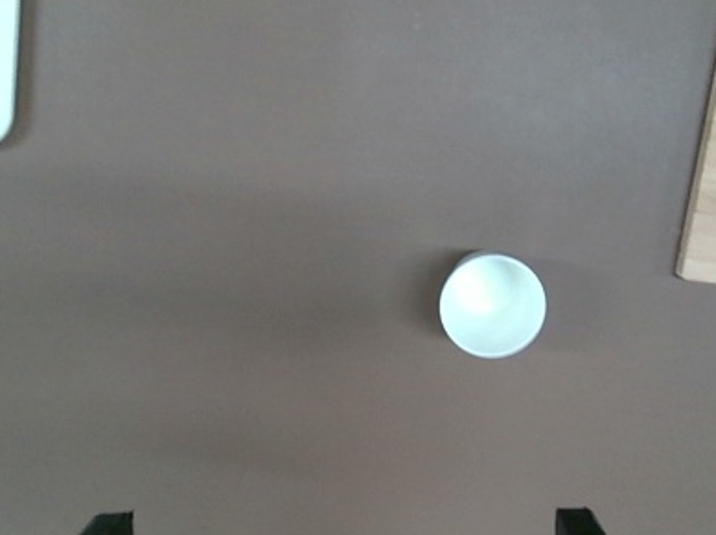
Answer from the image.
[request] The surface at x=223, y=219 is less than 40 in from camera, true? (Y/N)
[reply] Y
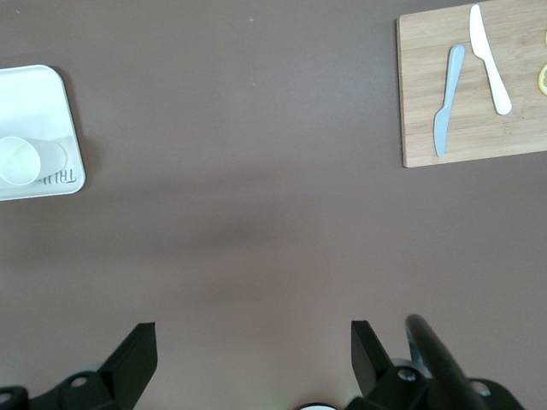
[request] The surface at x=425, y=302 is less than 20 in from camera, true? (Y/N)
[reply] N
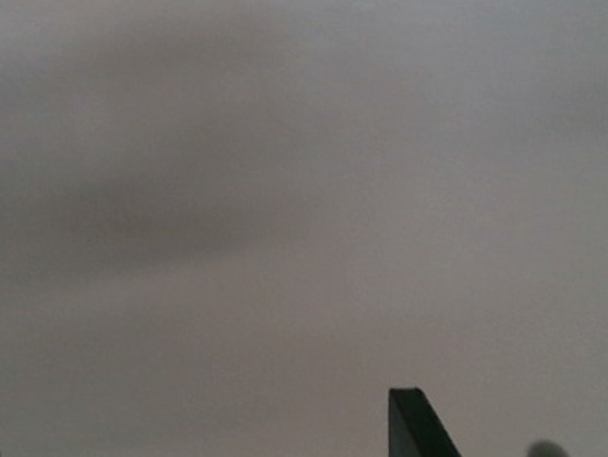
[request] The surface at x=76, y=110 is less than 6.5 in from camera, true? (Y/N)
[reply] N
